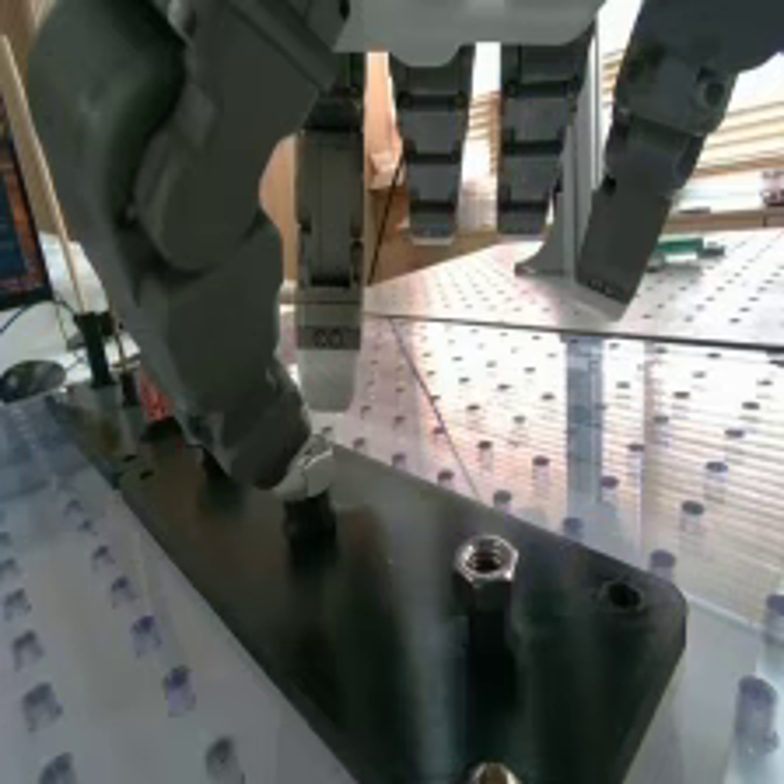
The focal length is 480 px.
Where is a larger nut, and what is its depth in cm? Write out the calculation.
Pixel: (484, 568)
Opposite edges: (456, 574), (512, 574)
Size in pixels = 512 - 456 = 56 px
Physical size ~ 1.1 cm
Distance = focal length * physical size / size in pixels = 480 * 1.1 / 56 = 9.4 cm
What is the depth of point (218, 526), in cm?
15.3
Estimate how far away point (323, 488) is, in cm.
14.2
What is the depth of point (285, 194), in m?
2.862
